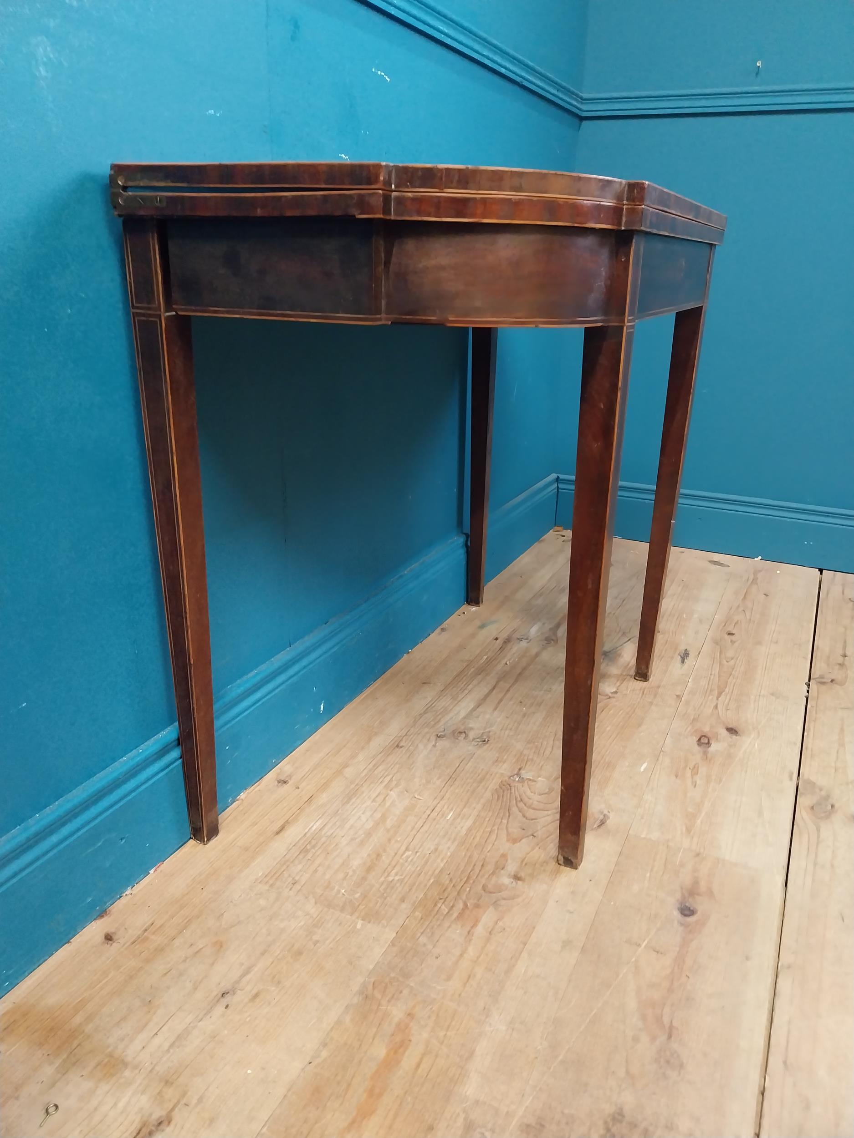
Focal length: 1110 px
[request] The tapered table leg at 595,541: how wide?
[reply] Roughly 4.5 cm
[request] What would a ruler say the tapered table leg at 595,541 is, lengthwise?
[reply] Roughly 76.7 cm
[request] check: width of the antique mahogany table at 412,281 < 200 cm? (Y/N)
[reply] Y
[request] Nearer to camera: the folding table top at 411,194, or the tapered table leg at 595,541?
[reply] The folding table top
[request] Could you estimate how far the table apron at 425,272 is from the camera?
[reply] Roughly 118.8 cm
